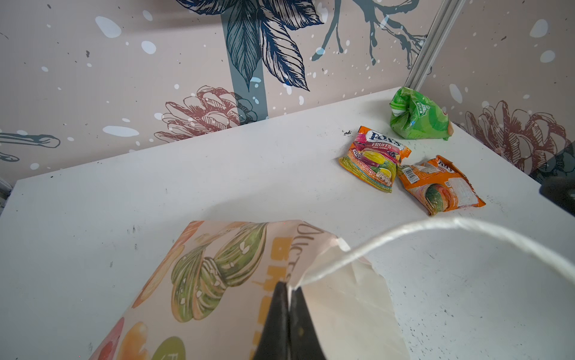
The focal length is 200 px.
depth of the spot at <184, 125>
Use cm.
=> 53.4
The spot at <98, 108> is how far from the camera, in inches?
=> 17.1
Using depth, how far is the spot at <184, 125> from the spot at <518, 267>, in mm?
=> 757
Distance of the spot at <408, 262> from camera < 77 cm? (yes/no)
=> yes
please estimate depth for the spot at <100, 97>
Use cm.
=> 42.3
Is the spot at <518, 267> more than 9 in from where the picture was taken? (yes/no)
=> yes
